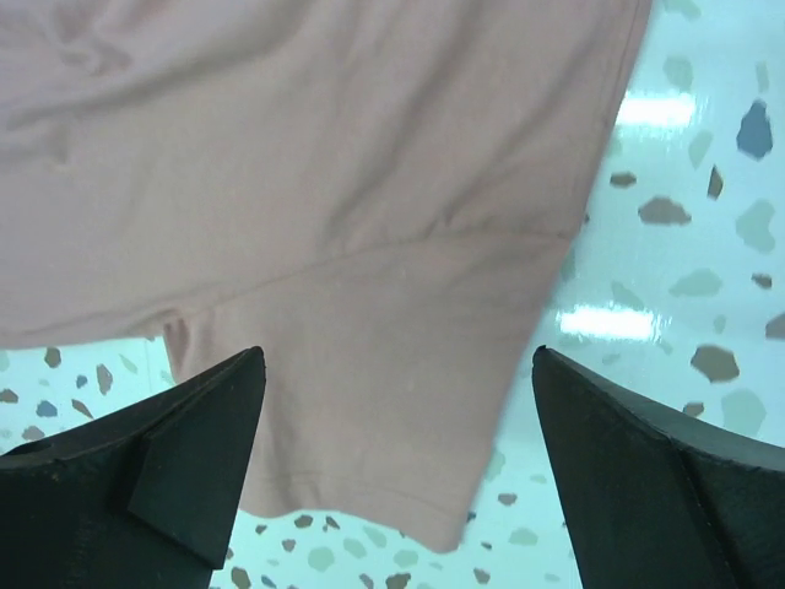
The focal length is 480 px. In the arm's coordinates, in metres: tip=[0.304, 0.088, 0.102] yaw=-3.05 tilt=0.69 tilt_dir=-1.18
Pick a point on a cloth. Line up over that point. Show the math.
Cloth: at (341, 187)
Where the gripper would land: (445, 298)
Error right in the picture ≈ -0.050 m
Error up in the picture ≈ 0.054 m
Picture right, in the arm's axes = (cos(yaw), sin(yaw)) = (cos(-3.05), sin(-3.05)) = (-0.996, -0.091)
Picture up, in the arm's axes = (-sin(yaw), cos(yaw)) = (0.091, -0.996)
Move = error right × picture right + error up × picture up = -0.050 × (-0.996, -0.091) + 0.054 × (0.091, -0.996) = (0.055, -0.049) m
Target = tip + move = (0.304, 0.088) + (0.055, -0.049) = (0.359, 0.039) m
Distance to move = √(0.055² + (-0.049)²) = 0.074 m
Lined up already (within 0.02 m)? 0.074 ≥ 0.02, so no
